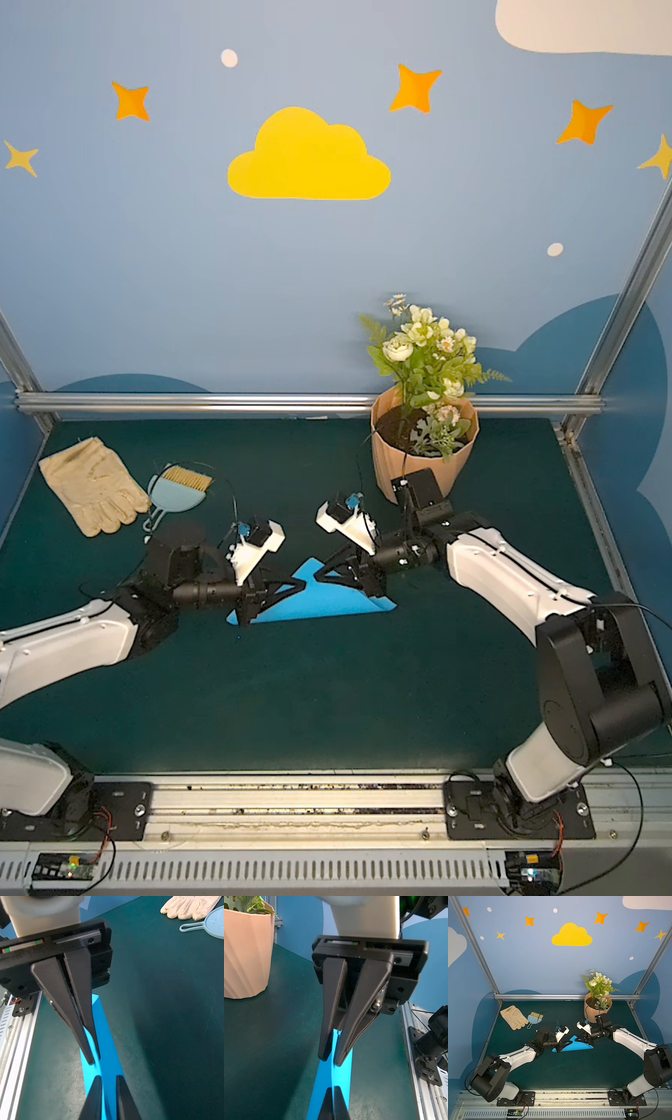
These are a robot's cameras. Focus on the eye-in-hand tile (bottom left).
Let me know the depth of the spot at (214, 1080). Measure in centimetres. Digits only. 22.3
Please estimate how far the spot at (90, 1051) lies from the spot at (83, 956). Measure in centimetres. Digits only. 6.9
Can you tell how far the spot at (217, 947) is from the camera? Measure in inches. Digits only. 13.7
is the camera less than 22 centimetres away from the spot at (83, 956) Yes
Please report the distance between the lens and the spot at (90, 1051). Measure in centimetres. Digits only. 11.2
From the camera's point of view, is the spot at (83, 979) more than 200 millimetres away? No
